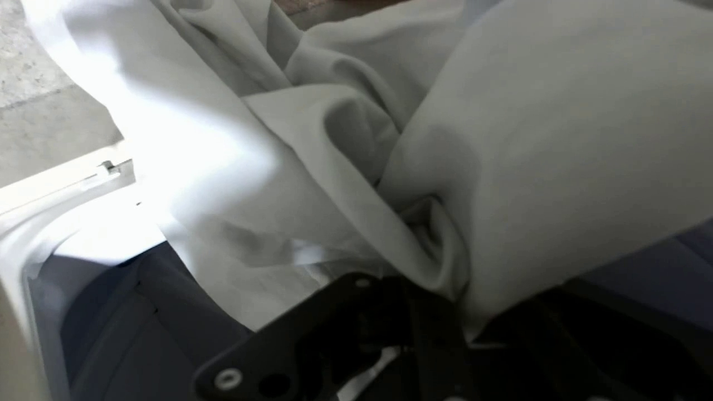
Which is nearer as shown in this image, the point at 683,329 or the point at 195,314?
the point at 683,329

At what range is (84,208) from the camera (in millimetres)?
351

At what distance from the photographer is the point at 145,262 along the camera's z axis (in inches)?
21.62

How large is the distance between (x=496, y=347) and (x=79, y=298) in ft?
1.377

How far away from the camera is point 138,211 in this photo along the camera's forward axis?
374 mm

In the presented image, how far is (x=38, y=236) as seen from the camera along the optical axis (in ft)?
1.098

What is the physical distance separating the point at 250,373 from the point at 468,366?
45mm

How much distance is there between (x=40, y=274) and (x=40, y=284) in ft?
0.041

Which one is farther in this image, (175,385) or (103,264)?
(175,385)

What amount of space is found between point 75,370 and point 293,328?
462mm

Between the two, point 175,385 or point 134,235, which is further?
point 175,385

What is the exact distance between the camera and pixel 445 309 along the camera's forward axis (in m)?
0.100

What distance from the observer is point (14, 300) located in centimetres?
29.9

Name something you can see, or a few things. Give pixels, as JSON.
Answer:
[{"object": "pale grey-white cloth", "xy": [345, 128]}]

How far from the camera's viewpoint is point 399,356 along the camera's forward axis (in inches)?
3.72

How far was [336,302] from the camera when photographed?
110 millimetres

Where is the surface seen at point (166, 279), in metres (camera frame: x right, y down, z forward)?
(-0.258, 0.104, 0.550)

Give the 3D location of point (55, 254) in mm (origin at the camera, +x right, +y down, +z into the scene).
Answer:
(-259, 45, 350)
